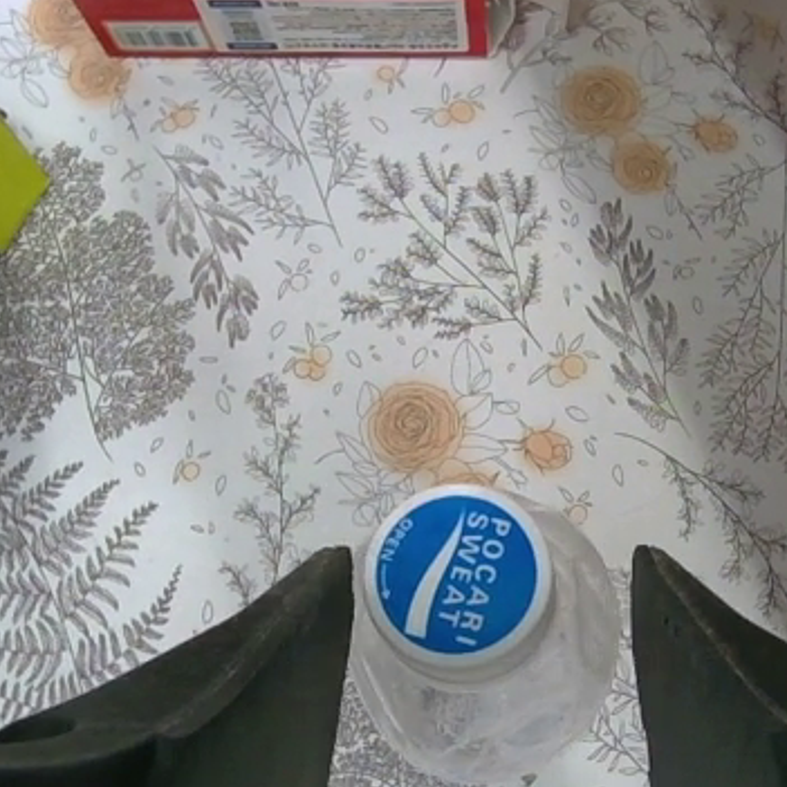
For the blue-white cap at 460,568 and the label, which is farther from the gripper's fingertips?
label

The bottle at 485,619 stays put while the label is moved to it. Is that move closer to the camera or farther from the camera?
closer

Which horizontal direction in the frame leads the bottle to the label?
left

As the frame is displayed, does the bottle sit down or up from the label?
down

